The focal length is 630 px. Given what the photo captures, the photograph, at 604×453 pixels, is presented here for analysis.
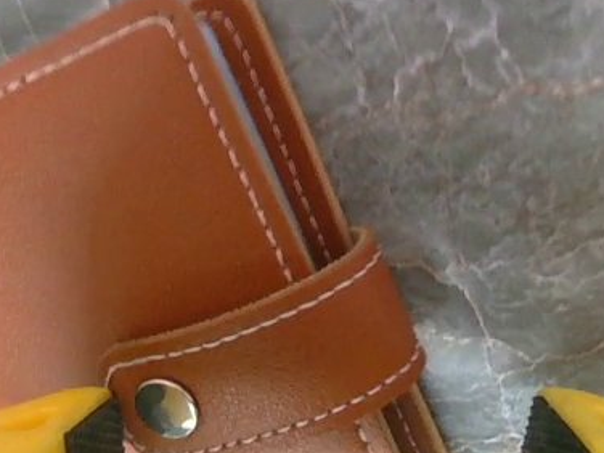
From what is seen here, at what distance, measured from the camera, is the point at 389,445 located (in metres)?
0.101

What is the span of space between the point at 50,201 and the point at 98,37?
24mm

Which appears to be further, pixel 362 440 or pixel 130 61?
pixel 362 440

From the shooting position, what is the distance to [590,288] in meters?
0.095

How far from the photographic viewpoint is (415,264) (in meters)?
0.100

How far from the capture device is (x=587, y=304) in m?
0.096

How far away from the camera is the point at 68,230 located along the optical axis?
8.9 cm

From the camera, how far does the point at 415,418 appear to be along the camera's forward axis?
0.349 feet

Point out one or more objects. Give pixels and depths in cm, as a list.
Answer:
- card holder [74, 233]: 8.9 cm
- strap [265, 354]: 8.4 cm

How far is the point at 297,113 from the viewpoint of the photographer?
0.092 m

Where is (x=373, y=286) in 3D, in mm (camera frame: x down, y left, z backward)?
(8, -10, -85)

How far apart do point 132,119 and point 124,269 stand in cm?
2.2

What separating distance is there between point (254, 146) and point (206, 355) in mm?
28

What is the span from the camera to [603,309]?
0.095 meters

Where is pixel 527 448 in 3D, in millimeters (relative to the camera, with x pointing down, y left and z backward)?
(33, -33, -94)
